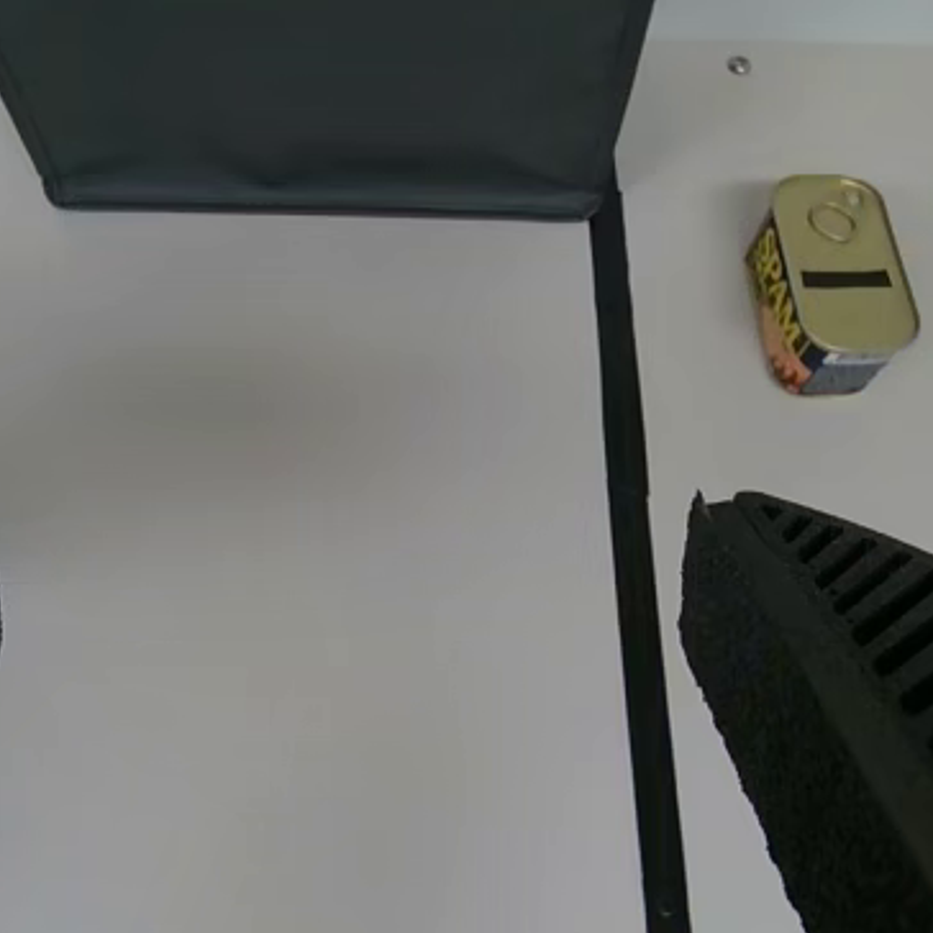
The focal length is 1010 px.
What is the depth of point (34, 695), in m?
0.423
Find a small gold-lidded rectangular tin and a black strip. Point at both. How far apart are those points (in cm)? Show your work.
Small gold-lidded rectangular tin: at (824, 262), depth ≈ 46.9 cm
Black strip: at (611, 293), depth ≈ 51.3 cm
Difference across the image ≈ 9.1 cm
Depth difference = 51.3 − 46.9 = 4.4 cm
Straight-line distance = √(difference across the image² + depth difference²) = √(9.1² + 4.4²) = 10.1 cm
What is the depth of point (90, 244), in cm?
51.8
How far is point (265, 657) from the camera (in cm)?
43.2
